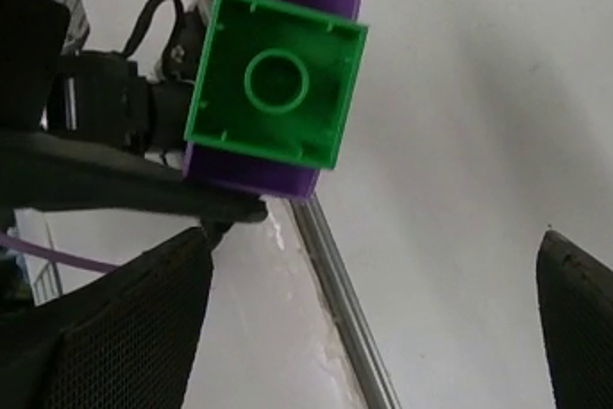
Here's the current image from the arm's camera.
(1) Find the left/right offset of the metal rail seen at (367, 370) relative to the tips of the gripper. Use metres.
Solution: It's 0.019m left.
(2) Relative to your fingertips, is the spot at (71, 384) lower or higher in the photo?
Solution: The spot at (71, 384) is lower in the photo.
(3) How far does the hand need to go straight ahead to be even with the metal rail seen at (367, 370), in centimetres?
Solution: Something like 11.2cm.
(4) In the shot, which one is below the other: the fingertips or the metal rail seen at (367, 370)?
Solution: In the shot, the metal rail seen at (367, 370) is below the fingertips.
